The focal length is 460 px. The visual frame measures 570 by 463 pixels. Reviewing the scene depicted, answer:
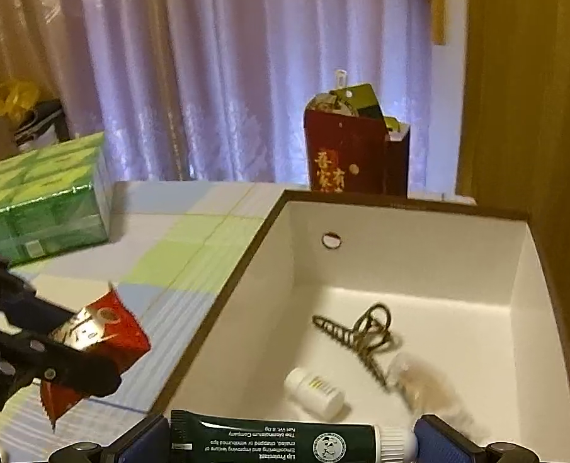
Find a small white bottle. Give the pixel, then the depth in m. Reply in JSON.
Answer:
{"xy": [315, 390], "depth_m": 0.358}

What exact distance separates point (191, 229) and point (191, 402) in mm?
394

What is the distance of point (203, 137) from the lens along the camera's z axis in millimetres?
1655

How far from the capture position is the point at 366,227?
0.462 m

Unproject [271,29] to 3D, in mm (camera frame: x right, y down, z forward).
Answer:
(-44, -666, 1448)

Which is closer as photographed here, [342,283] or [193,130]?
[342,283]

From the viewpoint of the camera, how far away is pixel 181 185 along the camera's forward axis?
0.790 metres

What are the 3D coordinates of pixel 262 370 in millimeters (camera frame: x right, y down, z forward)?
(-20, 125, 414)

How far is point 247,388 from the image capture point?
1.260ft

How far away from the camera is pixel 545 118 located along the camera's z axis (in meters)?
0.591

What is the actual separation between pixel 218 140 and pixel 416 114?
2.261ft

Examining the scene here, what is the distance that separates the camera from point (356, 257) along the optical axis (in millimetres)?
484

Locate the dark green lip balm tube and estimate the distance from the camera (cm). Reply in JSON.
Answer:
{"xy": [276, 445], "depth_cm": 12.6}

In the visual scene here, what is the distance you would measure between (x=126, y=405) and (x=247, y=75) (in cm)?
133.2

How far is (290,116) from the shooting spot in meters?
1.595

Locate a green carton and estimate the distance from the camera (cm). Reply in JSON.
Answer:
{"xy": [33, 208], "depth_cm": 58.9}

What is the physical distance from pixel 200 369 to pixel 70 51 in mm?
1670

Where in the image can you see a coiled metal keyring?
(361,334)

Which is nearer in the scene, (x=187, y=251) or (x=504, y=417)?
(x=504, y=417)

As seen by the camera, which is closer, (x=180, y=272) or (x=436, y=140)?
(x=180, y=272)

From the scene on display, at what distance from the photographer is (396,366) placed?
36.8 centimetres
